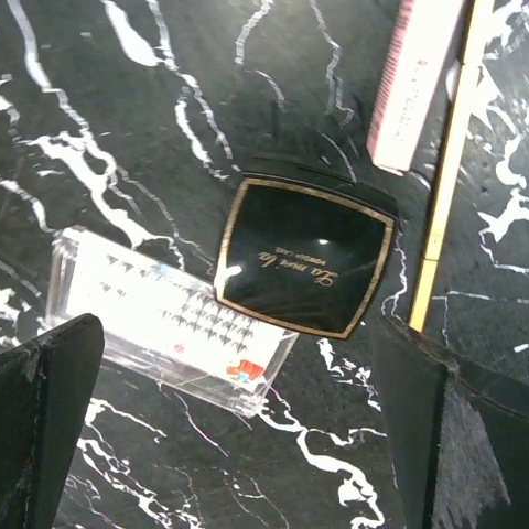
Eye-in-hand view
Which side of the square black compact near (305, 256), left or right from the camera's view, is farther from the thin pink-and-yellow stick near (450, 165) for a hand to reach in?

left

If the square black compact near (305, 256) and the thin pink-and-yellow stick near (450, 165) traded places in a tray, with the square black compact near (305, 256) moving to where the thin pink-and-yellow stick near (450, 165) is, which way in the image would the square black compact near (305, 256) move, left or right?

right

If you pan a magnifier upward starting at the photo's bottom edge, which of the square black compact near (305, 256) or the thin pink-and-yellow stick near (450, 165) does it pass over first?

the square black compact

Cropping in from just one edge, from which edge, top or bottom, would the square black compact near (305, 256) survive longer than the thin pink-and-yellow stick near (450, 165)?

top

